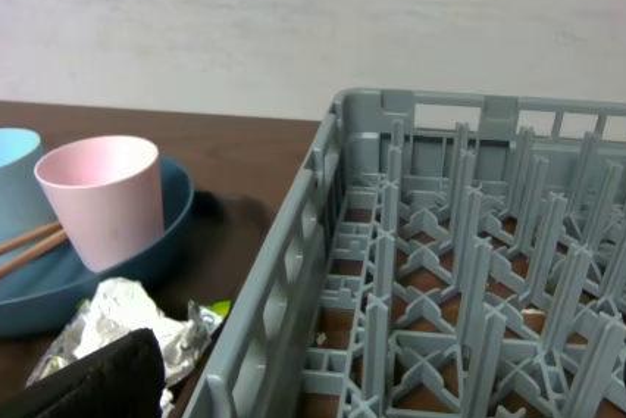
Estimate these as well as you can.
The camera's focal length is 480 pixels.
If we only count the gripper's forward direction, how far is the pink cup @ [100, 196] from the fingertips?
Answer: The pink cup @ [100, 196]: 19.6 cm.
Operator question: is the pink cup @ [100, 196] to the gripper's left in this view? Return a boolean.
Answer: True
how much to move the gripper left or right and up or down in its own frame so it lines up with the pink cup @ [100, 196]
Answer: The gripper should go 17.8 cm to the left and 5.4 cm down.
